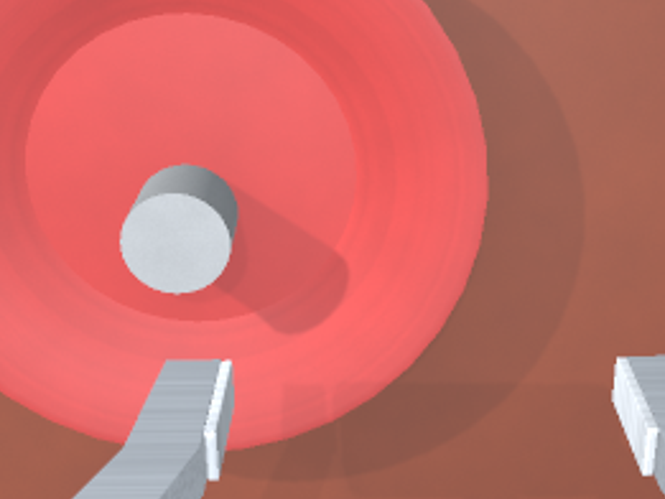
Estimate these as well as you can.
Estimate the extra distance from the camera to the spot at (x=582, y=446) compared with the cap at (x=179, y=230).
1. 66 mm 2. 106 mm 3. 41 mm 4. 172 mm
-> 1. 66 mm
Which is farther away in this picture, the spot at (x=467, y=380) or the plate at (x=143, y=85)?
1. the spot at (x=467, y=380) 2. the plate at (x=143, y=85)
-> 1. the spot at (x=467, y=380)
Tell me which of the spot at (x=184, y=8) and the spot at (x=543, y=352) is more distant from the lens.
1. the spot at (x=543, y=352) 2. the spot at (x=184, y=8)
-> 1. the spot at (x=543, y=352)
